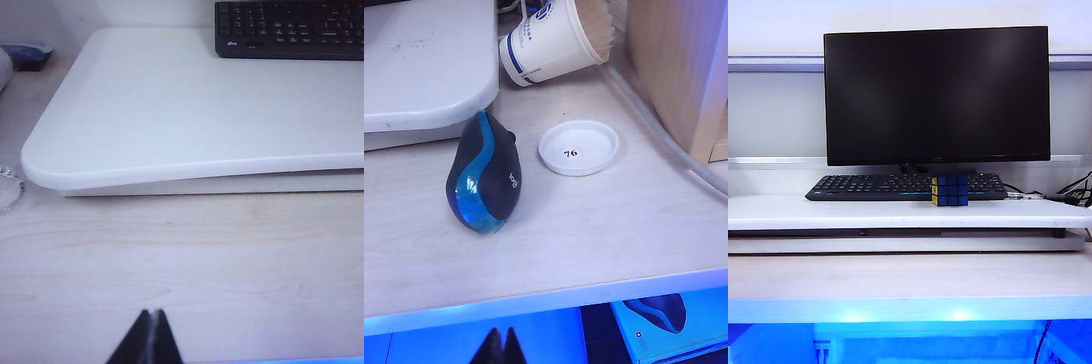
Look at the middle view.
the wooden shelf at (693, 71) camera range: 0.241 m
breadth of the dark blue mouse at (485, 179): 0.048 m
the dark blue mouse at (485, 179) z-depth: 0.229 m
